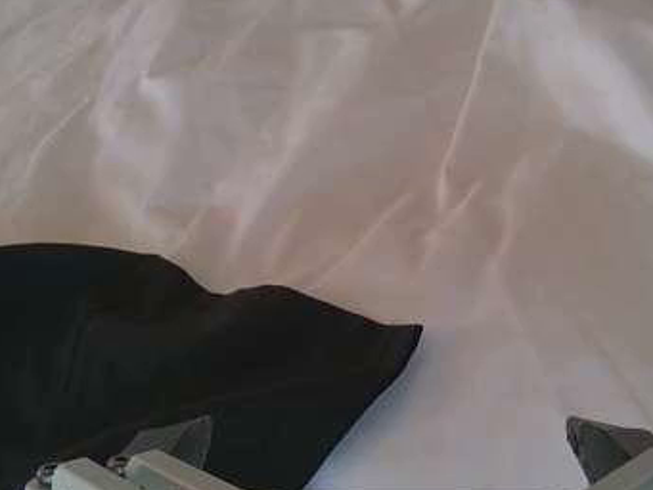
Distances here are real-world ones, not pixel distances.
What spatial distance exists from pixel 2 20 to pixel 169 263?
0.684m

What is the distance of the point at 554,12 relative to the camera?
44.3cm

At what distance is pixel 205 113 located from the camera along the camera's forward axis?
21.56 inches

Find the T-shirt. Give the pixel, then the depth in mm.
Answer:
(0,370), 387 mm

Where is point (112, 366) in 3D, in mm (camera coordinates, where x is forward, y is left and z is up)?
(351, 100, -57)

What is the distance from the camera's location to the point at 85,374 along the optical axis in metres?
0.356

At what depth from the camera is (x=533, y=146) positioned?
15.10 inches

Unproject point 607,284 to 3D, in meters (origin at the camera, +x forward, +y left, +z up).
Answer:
(0.284, -0.108, -0.015)

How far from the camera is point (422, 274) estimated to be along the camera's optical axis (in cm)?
31.8

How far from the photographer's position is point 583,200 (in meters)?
0.330

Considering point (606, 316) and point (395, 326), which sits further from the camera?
point (395, 326)

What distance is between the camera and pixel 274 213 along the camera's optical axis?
0.426 meters

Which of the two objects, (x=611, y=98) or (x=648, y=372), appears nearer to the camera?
(x=648, y=372)

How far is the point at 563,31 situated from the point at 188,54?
321mm

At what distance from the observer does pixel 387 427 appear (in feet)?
0.901

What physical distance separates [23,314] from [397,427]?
0.765ft

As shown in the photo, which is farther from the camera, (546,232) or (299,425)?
(546,232)

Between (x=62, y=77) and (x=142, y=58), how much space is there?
0.102m
